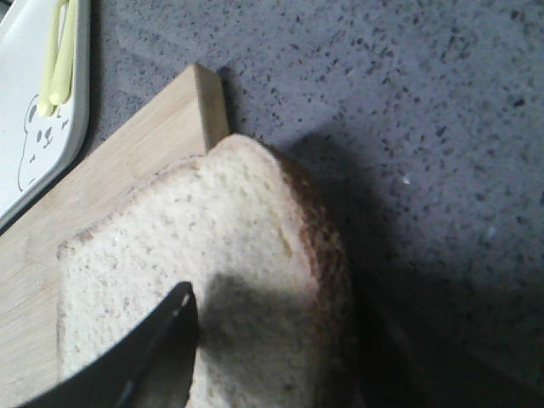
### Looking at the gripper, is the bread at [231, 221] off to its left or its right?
Left

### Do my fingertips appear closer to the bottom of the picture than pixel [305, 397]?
No

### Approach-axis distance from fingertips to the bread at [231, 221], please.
0.7 in

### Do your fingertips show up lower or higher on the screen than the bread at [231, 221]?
Lower

